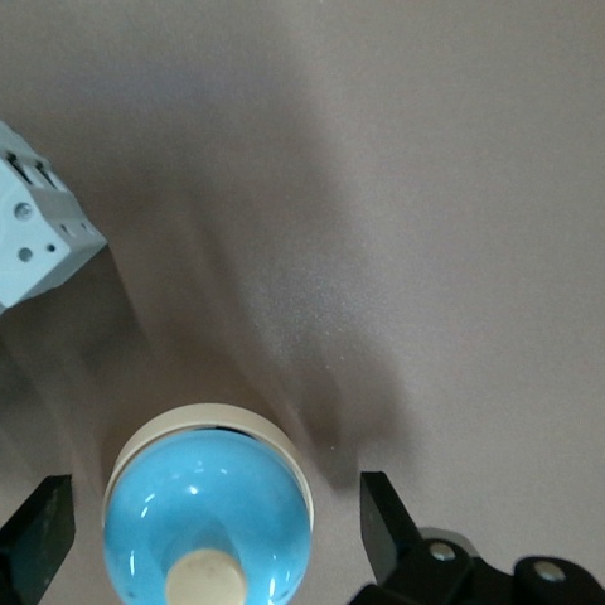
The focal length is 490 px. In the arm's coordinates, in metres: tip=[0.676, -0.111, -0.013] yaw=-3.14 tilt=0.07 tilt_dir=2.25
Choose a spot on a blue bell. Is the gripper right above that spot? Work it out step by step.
Blue bell: pixel (208, 517)
Where the gripper would land: (216, 482)
Error right in the image ≈ -0.001 m
Error up in the image ≈ 0.013 m (measured parallel to the ground, though from here the point appears below the landing spot)
Image right, in the arm's axes = (cos(yaw), sin(yaw)) = (cos(-3.14), sin(-3.14)) = (-1.000, -0.002)
Image up, in the arm's axes = (-sin(yaw), cos(yaw)) = (0.002, -1.000)
Move = error right * image right + error up * image up = -0.001 * (-1.000, -0.002) + 0.013 * (0.002, -1.000) = (0.001, -0.013) m
New position = tip + move = (0.676, -0.111) + (0.001, -0.013) = (0.677, -0.124) m
Distance to move = sqrt(0.001^2 + (-0.013)^2) = 0.013 m
Lined up (within 0.02 m)? 0.013 < 0.02, so yes
